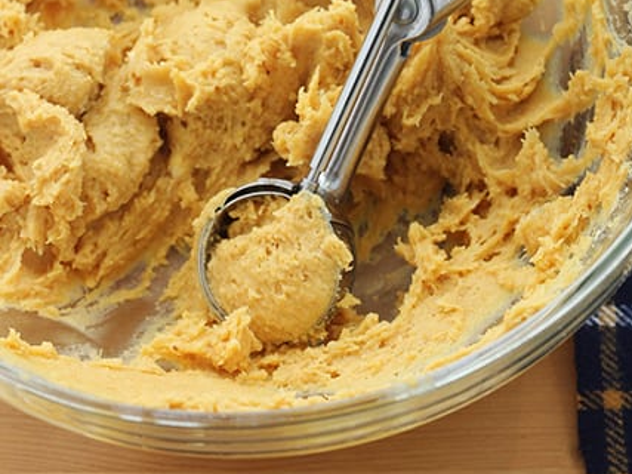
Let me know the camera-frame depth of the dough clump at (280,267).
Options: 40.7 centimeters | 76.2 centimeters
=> 40.7 centimeters
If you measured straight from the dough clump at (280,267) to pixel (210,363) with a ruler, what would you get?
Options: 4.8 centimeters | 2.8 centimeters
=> 2.8 centimeters
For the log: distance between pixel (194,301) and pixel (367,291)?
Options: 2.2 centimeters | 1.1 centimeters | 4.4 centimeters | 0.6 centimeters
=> 4.4 centimeters
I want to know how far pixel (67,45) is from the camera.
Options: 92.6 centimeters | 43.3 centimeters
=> 43.3 centimeters
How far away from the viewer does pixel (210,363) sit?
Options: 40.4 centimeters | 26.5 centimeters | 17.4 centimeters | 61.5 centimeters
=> 40.4 centimeters
